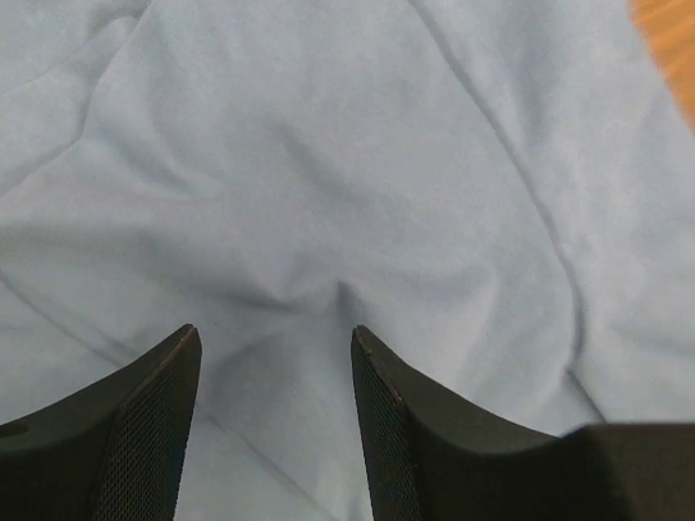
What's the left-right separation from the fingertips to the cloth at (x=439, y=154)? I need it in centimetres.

6.4 cm to the right

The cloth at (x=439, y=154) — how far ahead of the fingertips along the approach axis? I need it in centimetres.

8.0 cm

